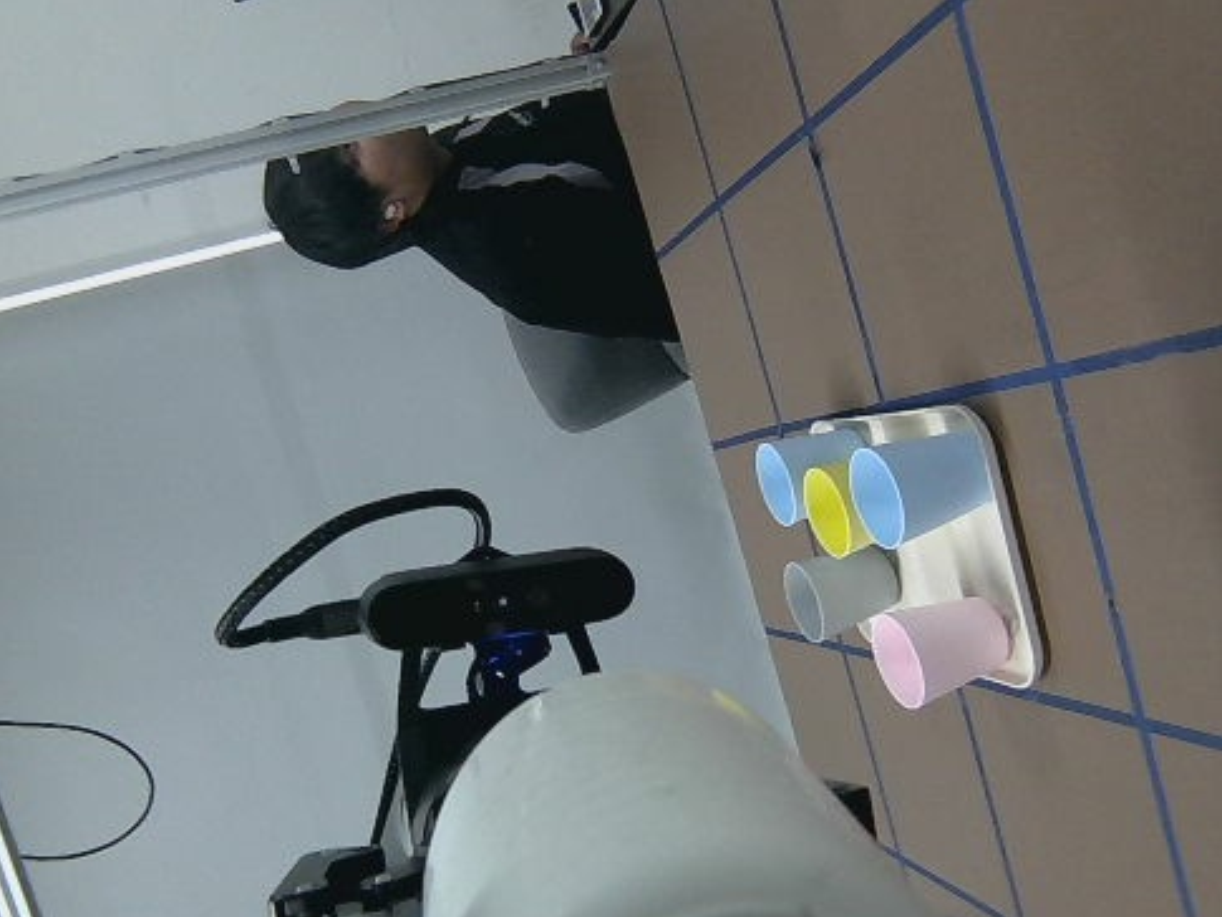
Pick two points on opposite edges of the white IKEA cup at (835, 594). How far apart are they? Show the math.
Actual span ≈ 9.9 cm
Edges: (790, 605), (898, 581)
Apparent span = √((898 - 790)² + (605 - 581)²) = 111 px
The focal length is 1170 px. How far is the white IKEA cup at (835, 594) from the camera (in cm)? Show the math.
Depth = focal length · actual span / apparent span = 1170 · 9.9 / 111 = 104.4 cm
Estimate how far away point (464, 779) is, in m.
0.19
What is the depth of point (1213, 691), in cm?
69.0
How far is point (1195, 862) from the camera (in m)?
0.76
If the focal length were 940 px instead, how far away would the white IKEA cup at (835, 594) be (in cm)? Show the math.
Depth = focal length · actual span / apparent span = 940 · 9.9 / 111 = 83.8 cm
